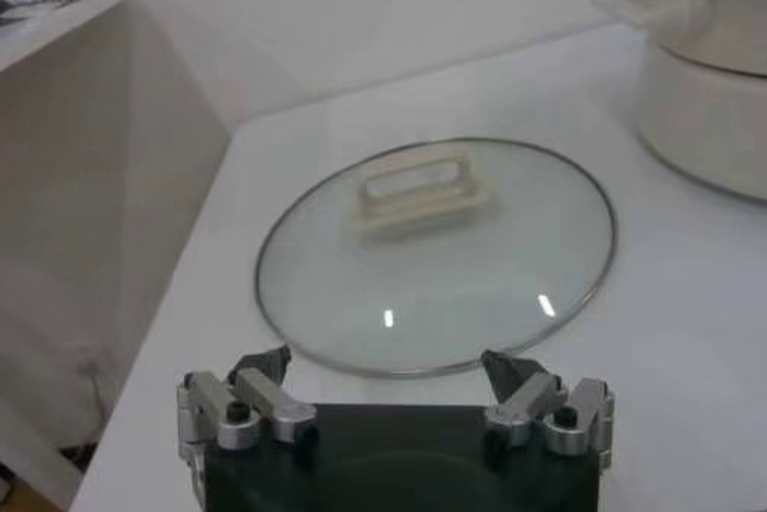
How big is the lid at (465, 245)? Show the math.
Real size ≈ 27.0 cm
Edges: (263, 313), (605, 199)
Size in the image = √((605 − 263)² + (313 − 199)²) = 360 px
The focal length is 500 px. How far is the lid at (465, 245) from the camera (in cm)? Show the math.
Depth = focal length × real size ÷ size in the image = 500 × 27.0 ÷ 360 = 37.5 cm
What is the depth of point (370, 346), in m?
0.32
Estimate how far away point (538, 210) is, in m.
0.38
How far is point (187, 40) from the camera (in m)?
0.65
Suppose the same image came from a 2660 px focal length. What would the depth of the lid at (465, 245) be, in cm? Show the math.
Depth = focal length × real size ÷ size in the image = 2660 × 27.0 ÷ 360 = 199.5 cm
